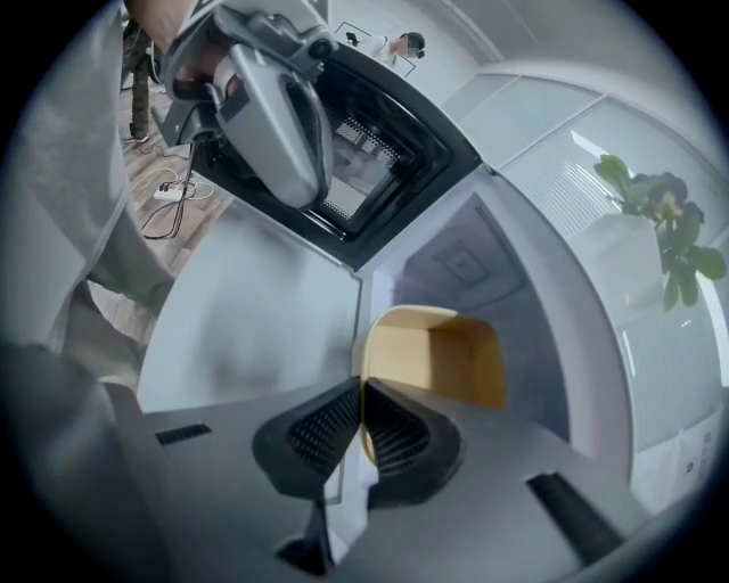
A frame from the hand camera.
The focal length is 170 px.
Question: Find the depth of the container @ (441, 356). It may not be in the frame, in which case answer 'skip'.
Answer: 6.5 inches

